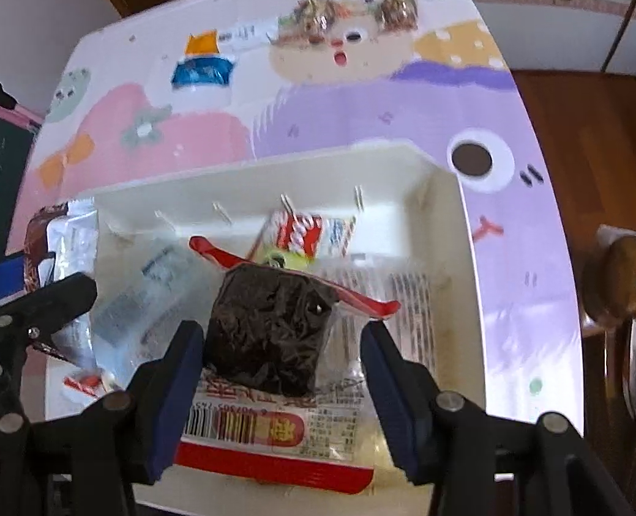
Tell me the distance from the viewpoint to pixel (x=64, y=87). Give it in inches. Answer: 18.5
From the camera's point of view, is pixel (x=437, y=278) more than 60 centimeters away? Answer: no
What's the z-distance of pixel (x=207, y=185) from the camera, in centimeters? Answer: 27.4
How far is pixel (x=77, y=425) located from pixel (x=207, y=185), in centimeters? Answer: 23.5
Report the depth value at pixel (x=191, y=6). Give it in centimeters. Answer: 46.5
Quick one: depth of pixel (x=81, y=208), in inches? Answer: 5.5
